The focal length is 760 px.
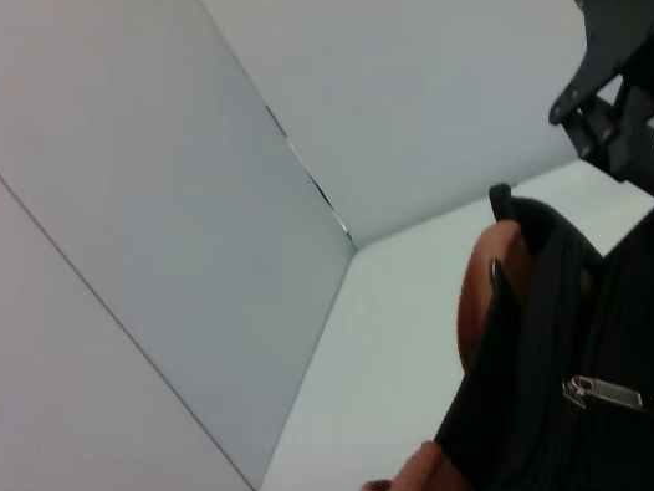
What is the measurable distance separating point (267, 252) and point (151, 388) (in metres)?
0.25

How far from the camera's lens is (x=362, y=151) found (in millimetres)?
902

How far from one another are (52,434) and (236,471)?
182 millimetres

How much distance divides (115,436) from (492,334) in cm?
32.6

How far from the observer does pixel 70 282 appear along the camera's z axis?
1.752 ft

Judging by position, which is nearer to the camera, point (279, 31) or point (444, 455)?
point (444, 455)

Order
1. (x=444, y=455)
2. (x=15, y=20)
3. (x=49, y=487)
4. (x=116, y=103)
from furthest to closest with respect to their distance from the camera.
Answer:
(x=116, y=103)
(x=15, y=20)
(x=49, y=487)
(x=444, y=455)

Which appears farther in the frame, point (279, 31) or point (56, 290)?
point (279, 31)

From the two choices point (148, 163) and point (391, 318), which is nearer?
point (148, 163)

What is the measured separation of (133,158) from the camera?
2.125 ft

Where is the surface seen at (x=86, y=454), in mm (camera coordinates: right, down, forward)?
(-156, 136, 490)

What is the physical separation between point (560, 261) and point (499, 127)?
57.6cm

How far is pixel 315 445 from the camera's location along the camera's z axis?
638 millimetres

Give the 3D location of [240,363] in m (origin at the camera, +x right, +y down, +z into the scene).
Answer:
(-0.077, 0.105, 0.671)

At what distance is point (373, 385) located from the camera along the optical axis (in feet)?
2.19

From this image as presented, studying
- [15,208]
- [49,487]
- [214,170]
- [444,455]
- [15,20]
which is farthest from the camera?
[214,170]

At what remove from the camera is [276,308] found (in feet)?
2.48

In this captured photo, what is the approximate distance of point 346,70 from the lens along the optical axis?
0.86 metres

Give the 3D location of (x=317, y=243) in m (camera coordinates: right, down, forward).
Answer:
(-0.011, -0.003, 0.888)

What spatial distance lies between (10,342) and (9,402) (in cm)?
3.8

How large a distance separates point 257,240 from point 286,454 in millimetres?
226

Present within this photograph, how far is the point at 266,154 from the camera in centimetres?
86.1

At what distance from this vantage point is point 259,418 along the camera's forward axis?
0.67 metres
